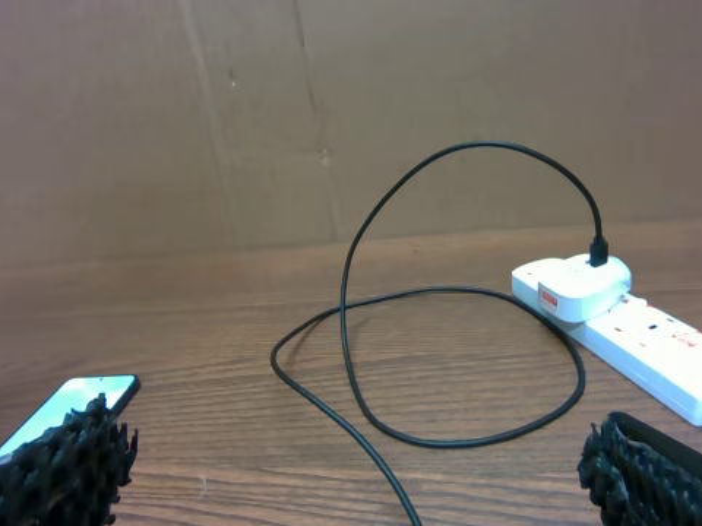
- From the camera's point of view, is the spot at pixel (56, 51) more than 25cm away? Reply YES or NO.
- YES.
- What depth would a depth sensor at the camera report for the spot at pixel (530, 297)? [centimetres] Reply in plain English.
- It's roughly 43.1cm from the lens.
- How far away from the viewer does the spot at pixel (620, 403) sit? [centimetres] Reply in plain English.
- Roughly 31.9cm.
- Is the spot at pixel (132, 497) further back in the scene than the spot at pixel (258, 82)? Reply YES or NO.
- NO.
- i need the depth for the spot at pixel (152, 21)
[centimetres] Reply in plain English.
- Looks like 58.5cm.
